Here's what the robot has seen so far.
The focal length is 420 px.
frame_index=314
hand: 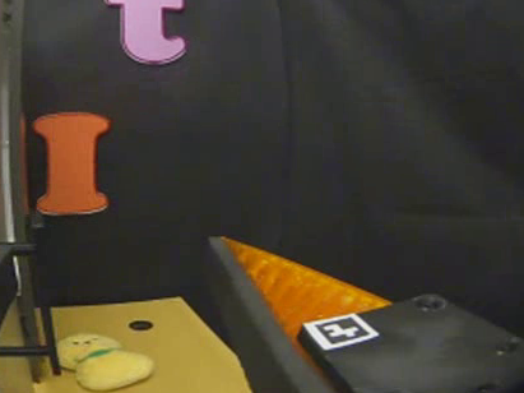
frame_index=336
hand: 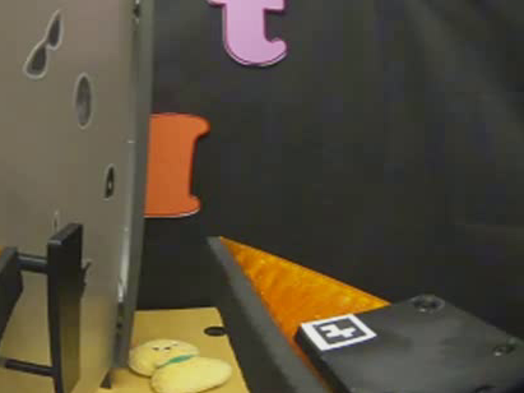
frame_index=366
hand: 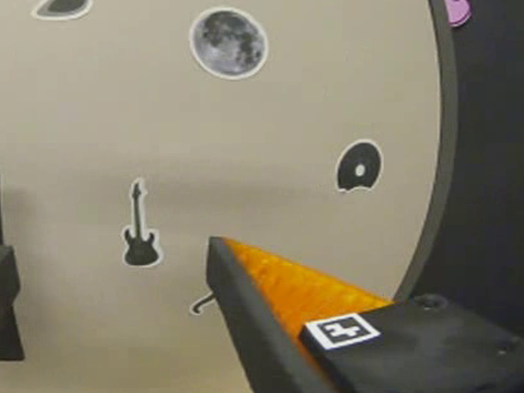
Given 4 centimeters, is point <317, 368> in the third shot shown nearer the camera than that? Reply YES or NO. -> NO
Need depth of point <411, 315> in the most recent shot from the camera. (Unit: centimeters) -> It's about 10.8 centimeters away.
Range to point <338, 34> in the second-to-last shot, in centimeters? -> About 102.0 centimeters.
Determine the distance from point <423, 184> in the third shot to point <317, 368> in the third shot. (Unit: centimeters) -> About 27.4 centimeters.
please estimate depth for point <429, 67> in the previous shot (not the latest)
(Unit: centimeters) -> About 102.3 centimeters from the camera.
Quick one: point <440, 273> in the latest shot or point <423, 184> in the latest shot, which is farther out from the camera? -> Farther: point <440, 273> in the latest shot
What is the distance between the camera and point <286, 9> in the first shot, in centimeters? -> The depth is 110.3 centimeters.
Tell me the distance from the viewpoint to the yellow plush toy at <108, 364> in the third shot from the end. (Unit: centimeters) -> Around 83.9 centimeters.
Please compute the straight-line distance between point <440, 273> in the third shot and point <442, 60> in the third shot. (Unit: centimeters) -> About 70.8 centimeters, straight-line.
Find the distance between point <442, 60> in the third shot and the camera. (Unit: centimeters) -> It's roughly 31.9 centimeters from the lens.
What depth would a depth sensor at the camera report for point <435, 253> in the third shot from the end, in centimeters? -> 96.6 centimeters.
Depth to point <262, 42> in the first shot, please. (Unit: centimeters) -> Roughly 105.1 centimeters from the viewpoint.
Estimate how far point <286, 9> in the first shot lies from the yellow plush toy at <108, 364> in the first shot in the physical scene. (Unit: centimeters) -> Looks like 115.5 centimeters.
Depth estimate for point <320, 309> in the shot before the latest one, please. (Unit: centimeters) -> Depth: 12.1 centimeters.
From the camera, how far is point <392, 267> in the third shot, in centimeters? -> Around 34.3 centimeters.
